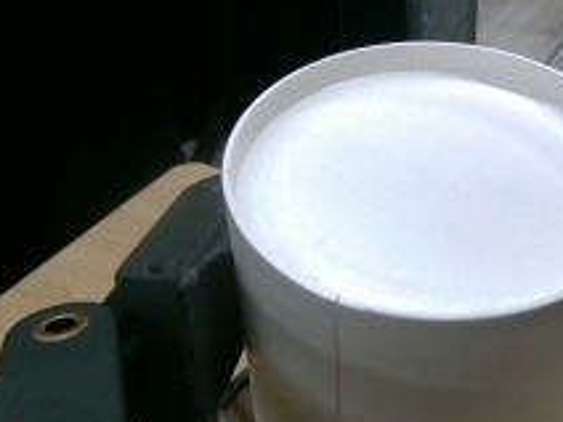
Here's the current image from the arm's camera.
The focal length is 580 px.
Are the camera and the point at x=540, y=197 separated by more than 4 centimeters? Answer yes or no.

yes

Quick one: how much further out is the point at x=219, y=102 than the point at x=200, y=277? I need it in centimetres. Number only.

140.2

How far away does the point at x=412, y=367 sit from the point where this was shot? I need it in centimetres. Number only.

6.1

